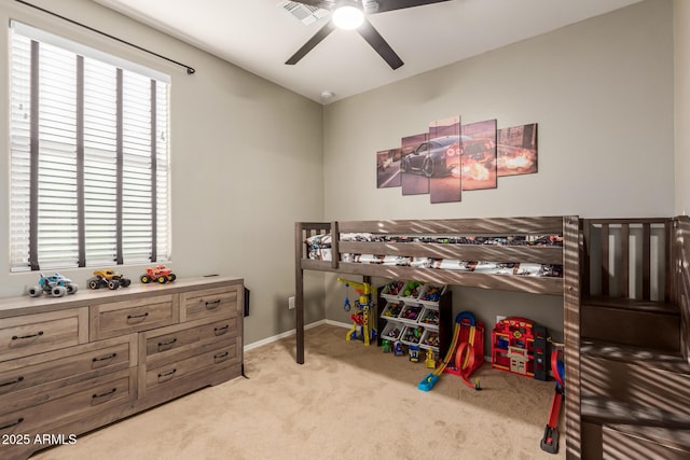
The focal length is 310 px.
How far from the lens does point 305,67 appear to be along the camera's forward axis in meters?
3.05

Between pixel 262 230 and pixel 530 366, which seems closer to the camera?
pixel 530 366

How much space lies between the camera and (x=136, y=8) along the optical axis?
2.23 meters

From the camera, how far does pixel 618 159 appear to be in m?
2.23

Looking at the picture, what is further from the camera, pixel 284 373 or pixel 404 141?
pixel 404 141

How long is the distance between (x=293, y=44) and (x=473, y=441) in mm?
3138

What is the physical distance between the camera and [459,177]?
115 inches

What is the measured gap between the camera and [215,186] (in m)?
2.85

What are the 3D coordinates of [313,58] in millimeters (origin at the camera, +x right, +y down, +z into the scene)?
(-297, -1602, 2887)

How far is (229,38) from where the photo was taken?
2.58 metres

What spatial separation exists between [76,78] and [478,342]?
363 centimetres

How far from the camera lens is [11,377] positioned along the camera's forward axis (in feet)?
5.00

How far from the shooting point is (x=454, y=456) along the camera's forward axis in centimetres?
158

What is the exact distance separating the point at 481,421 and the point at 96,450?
7.04 ft

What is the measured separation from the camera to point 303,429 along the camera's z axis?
1808 millimetres

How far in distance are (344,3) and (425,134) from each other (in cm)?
161

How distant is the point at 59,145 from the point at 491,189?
10.7ft

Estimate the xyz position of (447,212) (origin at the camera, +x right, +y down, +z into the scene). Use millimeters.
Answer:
(1002, -168, 3006)

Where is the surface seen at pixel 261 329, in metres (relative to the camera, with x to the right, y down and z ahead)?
(-0.86, 1.02, 3.17)

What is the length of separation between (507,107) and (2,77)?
139 inches
